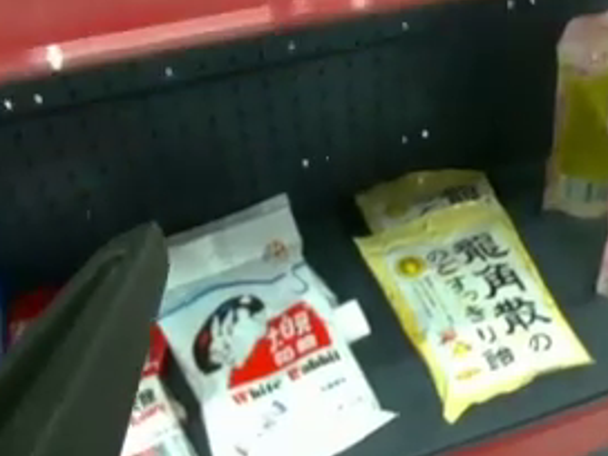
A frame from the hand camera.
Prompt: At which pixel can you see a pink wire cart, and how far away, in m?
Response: This photo doesn't show any pink wire cart.

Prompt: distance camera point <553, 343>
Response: ~0.561 m

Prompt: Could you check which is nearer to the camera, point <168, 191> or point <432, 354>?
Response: point <432, 354>

